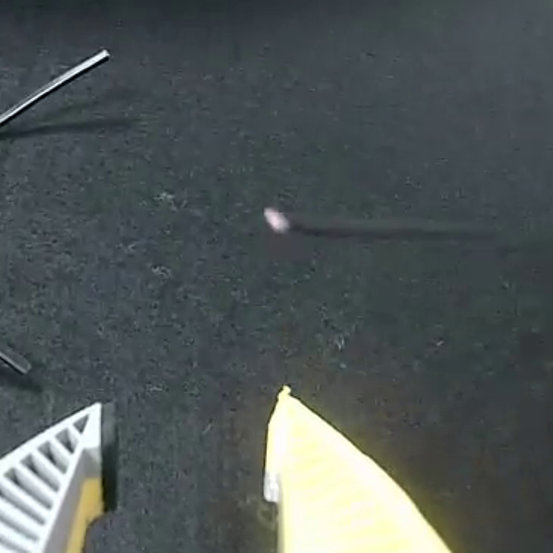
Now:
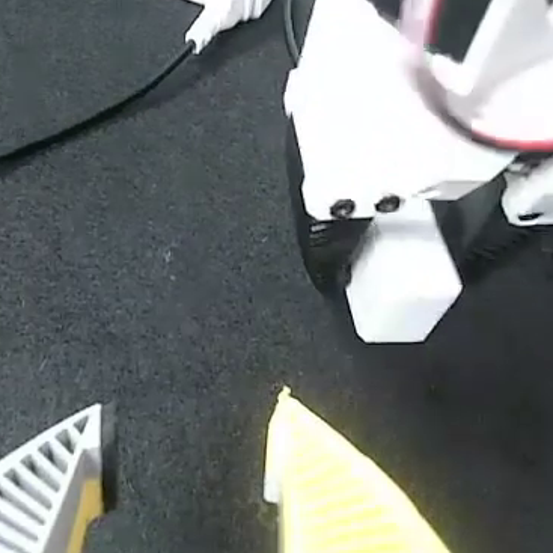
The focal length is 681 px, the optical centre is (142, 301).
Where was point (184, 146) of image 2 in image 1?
[363, 237]
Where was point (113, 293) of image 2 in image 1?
[282, 369]
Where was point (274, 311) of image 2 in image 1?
[445, 417]
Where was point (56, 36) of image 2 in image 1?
[246, 115]
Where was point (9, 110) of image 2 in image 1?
[196, 178]
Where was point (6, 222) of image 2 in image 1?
[184, 283]
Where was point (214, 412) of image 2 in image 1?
hidden
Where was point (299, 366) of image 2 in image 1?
[467, 479]
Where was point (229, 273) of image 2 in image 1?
[401, 370]
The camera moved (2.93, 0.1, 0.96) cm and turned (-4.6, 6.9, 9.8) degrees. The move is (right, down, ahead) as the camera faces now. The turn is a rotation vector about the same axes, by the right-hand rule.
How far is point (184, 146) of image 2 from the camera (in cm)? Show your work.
In image 1: (363, 237)
Lens distortion: small
Corrected for the turn = (363, 237) rotated by (4.6, -6.9, -9.8) degrees = (260, 155)
Disparity in x = 260 - 184 = 76 px
Pixels from centre = 260 - 142 = 118 px
Depth = (focal length × move right - pixels from centre × move ahead) / disparity = (681 × 2.93 - 118 × 0.96) / 76 = (1995.33 - 113.28) / 76 = 1882.05 / 76 = 24.8 cm
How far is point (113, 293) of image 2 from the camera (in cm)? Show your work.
In image 1: (282, 369)
Lens distortion: small
Corrected for the turn = (282, 369) rotated by (4.6, -6.9, -9.8) degrees = (203, 296)
Disparity in x = 203 - 113 = 90 px
Pixels from centre = 203 - 142 = 61 px
Depth = (focal length × move right - pixels from centre × move ahead) / disparity = (681 × 2.93 - 61 × 0.96) / 90 = (1995.33 - 58.56) / 90 = 1936.77 / 90 = 21.5 cm
